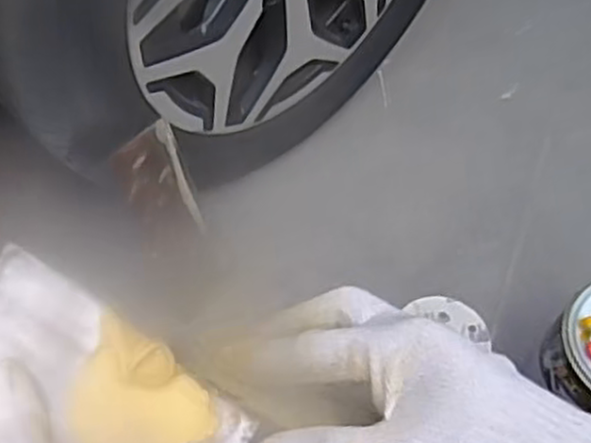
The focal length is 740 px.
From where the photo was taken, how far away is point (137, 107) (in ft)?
2.570

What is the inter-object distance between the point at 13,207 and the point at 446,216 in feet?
2.061

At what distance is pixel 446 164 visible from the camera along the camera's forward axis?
1.141m

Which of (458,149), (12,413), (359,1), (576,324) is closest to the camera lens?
(12,413)

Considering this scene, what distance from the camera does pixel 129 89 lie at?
2.489ft

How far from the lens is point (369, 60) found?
44.68 inches

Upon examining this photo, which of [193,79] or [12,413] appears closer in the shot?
[12,413]

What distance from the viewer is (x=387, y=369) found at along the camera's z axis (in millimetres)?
309

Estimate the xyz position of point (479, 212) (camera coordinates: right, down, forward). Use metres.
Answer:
(0.266, -0.012, 1.101)

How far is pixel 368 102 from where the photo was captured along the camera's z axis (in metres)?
1.209

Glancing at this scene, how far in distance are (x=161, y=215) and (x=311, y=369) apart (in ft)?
1.854

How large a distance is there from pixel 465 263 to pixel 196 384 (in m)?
0.825

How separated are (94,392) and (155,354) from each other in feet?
0.107

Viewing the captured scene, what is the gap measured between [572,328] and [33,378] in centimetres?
62.1

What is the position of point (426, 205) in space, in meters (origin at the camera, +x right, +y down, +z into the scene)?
(0.198, -0.024, 1.145)

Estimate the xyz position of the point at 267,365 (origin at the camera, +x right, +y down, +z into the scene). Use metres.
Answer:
(-0.013, 0.065, 0.330)

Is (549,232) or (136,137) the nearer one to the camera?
(136,137)

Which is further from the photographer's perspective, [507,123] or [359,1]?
[507,123]

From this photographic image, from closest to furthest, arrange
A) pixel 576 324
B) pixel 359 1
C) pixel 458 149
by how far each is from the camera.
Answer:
pixel 576 324 < pixel 359 1 < pixel 458 149

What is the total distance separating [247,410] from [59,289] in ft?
0.333

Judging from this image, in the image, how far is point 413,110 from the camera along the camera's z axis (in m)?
1.183

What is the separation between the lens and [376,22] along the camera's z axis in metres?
1.055

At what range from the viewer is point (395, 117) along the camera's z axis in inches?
46.68
